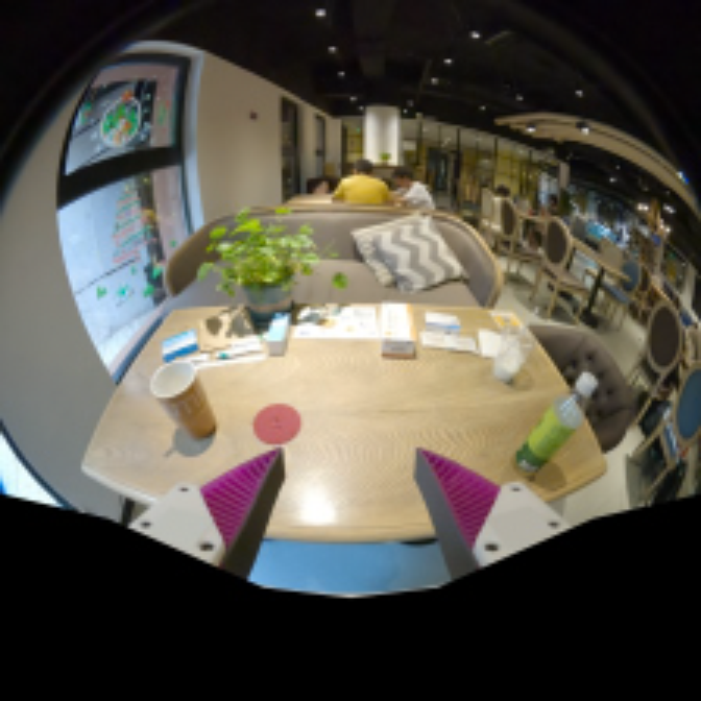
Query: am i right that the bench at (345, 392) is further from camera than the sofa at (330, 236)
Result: nope
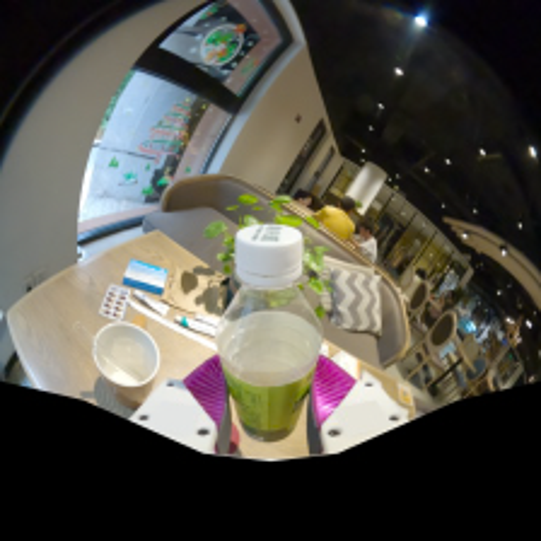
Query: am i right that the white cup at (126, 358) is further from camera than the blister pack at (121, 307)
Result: nope
